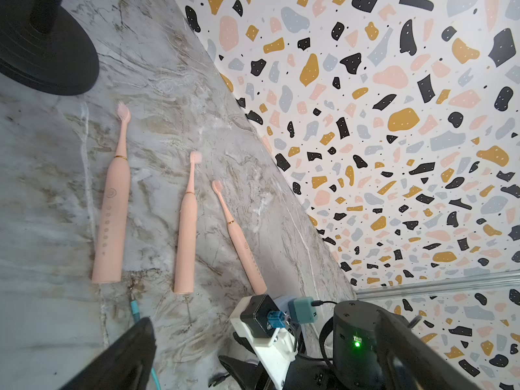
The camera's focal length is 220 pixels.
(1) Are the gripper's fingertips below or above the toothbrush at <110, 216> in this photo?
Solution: Below.
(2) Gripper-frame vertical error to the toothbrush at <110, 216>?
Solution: Down: 1.1 in.
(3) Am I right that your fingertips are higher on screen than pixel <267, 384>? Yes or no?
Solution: Yes.
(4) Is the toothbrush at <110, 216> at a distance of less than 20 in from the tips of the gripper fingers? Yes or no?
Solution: Yes.
